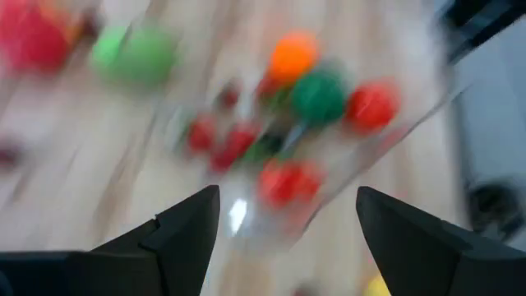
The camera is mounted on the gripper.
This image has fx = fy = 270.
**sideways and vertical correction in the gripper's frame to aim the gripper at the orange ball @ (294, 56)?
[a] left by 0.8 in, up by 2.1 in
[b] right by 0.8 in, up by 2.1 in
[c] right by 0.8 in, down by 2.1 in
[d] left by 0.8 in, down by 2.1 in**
b

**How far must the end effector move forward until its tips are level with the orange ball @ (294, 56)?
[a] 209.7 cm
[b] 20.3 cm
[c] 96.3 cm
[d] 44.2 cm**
b

